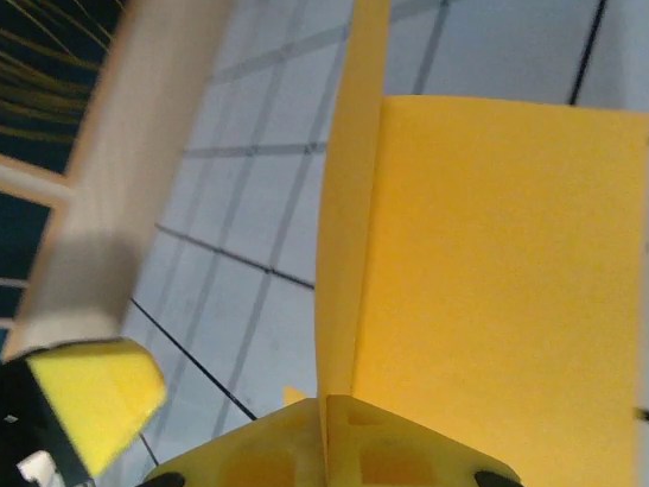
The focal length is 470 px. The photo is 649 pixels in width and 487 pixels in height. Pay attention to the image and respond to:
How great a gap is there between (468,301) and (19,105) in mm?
616

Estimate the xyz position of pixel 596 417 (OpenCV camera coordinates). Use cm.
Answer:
(9.4, 6.0, 16.1)

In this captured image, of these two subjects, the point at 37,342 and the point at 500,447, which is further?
the point at 37,342

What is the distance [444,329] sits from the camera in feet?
0.649

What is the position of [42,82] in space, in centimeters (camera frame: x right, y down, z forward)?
(-36.0, -20.5, 58.7)

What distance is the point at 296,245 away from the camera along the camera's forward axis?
1.127 ft

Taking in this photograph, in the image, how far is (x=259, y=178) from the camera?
42.0 centimetres

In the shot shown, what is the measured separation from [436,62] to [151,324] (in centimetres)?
40.8

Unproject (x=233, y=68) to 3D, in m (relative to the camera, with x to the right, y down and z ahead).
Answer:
(-0.108, -0.207, 0.555)

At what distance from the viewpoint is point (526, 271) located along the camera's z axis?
0.186 meters

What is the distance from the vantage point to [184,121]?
2.120ft

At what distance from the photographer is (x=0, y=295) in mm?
591

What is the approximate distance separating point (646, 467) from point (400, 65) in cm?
25.2

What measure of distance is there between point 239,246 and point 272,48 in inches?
8.45

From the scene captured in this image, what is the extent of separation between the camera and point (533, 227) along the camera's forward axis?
18.8 centimetres

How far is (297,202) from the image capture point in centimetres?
36.0

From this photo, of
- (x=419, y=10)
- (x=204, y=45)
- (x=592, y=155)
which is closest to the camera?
(x=592, y=155)

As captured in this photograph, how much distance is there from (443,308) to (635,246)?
7.4cm

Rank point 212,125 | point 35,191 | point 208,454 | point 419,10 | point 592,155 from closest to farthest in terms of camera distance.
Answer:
1. point 208,454
2. point 592,155
3. point 419,10
4. point 212,125
5. point 35,191

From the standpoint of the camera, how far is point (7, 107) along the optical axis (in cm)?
57.0

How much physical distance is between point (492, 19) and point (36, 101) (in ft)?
1.861

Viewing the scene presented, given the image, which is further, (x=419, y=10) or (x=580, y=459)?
(x=419, y=10)

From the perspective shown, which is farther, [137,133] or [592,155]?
[137,133]
